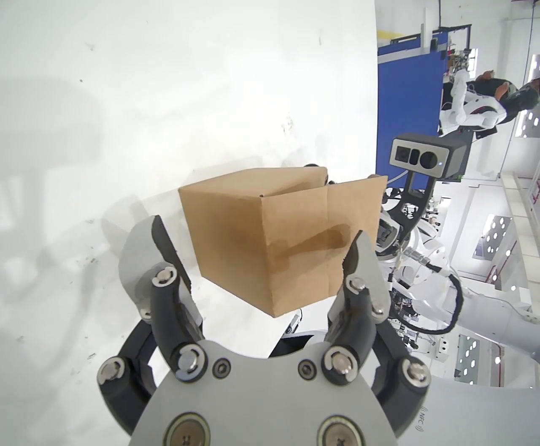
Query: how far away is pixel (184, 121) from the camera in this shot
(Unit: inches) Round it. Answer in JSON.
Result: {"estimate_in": 6}
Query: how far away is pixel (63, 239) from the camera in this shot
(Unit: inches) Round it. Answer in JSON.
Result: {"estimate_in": 4}
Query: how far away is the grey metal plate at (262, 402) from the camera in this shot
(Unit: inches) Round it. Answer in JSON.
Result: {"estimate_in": 2}
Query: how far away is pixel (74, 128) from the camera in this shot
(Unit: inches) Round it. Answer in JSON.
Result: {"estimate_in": 4}
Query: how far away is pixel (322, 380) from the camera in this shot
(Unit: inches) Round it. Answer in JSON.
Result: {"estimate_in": 2}
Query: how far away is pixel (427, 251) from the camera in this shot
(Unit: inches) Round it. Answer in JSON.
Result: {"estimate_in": 11}
